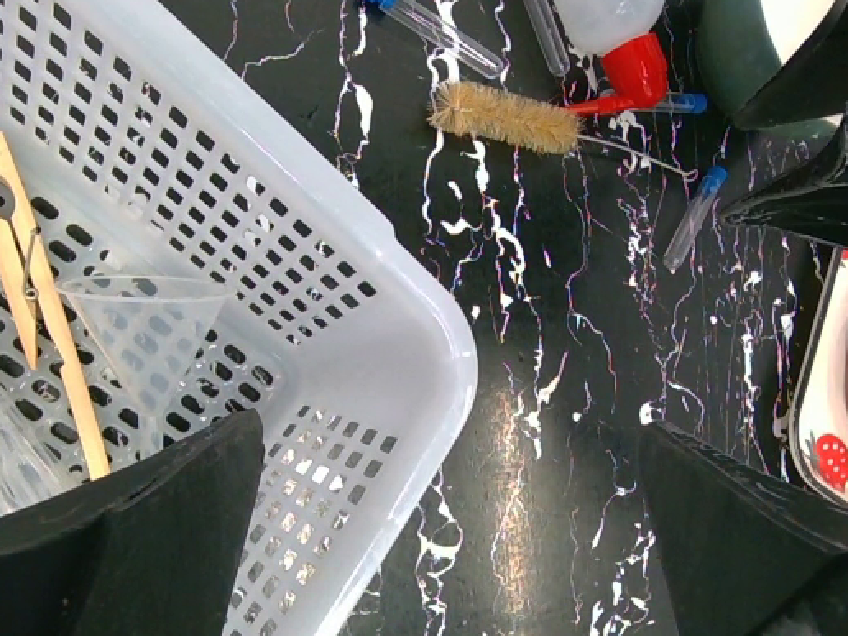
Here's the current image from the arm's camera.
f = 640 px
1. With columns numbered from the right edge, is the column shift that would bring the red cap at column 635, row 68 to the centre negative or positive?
positive
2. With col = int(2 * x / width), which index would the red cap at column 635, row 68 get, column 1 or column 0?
column 1
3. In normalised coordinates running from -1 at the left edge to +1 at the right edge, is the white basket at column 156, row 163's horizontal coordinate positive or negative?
negative
